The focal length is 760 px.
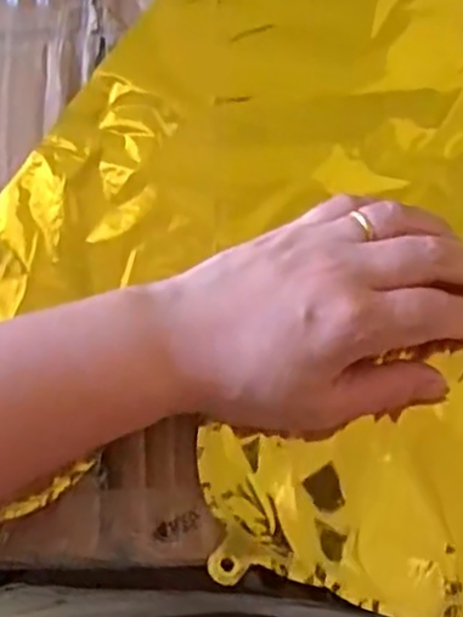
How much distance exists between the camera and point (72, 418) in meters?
0.28

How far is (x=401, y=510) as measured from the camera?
318 millimetres

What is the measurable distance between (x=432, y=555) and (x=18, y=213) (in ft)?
0.77

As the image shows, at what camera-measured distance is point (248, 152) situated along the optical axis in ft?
1.19

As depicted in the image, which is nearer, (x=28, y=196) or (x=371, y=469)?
(x=371, y=469)

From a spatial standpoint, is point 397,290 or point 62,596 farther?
point 62,596

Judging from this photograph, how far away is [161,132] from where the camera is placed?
36.5 cm

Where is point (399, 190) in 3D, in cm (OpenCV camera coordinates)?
(7.7, -5.4, 34.9)

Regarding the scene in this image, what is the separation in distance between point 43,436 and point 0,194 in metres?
0.14

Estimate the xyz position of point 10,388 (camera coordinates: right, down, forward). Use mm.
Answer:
(-77, 28, 268)

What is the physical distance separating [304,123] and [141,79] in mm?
82

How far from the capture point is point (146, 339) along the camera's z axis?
28.4 cm

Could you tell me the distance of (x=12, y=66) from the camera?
0.38 meters

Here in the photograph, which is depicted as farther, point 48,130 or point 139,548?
point 48,130

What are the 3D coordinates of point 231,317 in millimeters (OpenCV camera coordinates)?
(0, 3, 291)

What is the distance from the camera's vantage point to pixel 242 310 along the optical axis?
0.959 feet

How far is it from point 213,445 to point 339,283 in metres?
0.09

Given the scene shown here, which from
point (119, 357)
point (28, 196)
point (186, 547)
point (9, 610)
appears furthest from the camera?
point (9, 610)

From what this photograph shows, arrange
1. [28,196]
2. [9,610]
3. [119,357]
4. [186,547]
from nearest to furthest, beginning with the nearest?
[119,357], [186,547], [28,196], [9,610]

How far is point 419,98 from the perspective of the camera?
35.9cm

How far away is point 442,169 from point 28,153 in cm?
19.4

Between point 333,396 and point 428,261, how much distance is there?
6.5 cm

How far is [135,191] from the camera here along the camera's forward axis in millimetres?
360
